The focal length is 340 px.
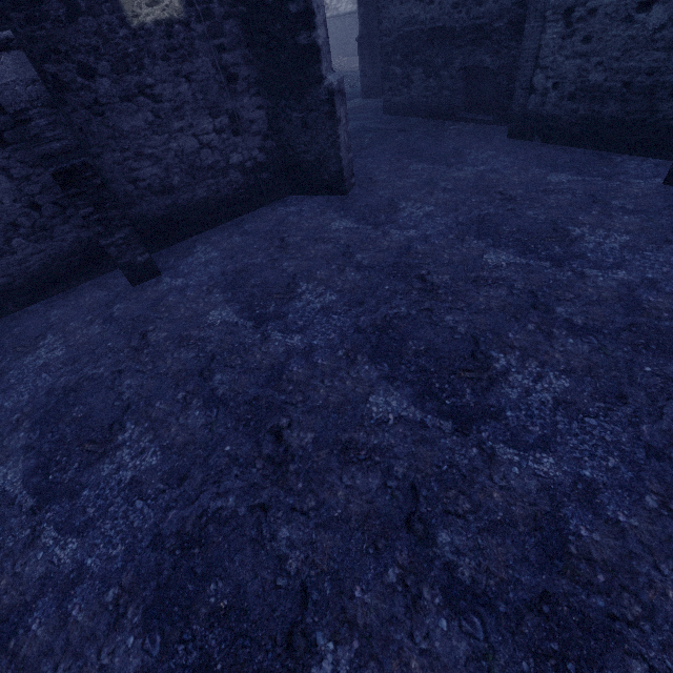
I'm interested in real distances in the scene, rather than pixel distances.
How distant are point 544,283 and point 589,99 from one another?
224 inches

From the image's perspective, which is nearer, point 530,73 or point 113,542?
point 113,542

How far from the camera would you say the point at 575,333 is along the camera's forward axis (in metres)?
4.15

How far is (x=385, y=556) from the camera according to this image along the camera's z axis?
284 cm

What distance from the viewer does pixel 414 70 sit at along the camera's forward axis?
1132 cm

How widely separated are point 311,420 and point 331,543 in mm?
1293

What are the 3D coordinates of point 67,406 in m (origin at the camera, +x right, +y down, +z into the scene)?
(-3.80, 0.99, 4.76)

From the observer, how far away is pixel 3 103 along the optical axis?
4.78m

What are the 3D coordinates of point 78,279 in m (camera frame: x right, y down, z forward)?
(-5.60, -1.24, 7.29)

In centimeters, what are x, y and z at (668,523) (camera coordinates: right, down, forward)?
(264, 149, 268)

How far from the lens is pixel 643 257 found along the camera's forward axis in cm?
493

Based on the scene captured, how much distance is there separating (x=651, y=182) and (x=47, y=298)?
40.4ft

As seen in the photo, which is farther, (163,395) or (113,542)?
(163,395)

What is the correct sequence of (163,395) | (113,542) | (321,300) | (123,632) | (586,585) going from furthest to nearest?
(321,300) > (163,395) > (113,542) > (123,632) > (586,585)

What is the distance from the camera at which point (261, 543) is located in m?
3.08

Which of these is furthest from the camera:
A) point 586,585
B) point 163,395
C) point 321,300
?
point 321,300

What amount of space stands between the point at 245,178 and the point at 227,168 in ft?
1.53

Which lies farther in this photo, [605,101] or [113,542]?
[605,101]

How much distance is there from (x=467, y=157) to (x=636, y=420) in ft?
25.5

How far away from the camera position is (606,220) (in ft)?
18.8

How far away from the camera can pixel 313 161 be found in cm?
807

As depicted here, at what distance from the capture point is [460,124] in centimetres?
1083

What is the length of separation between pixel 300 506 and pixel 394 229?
5358mm
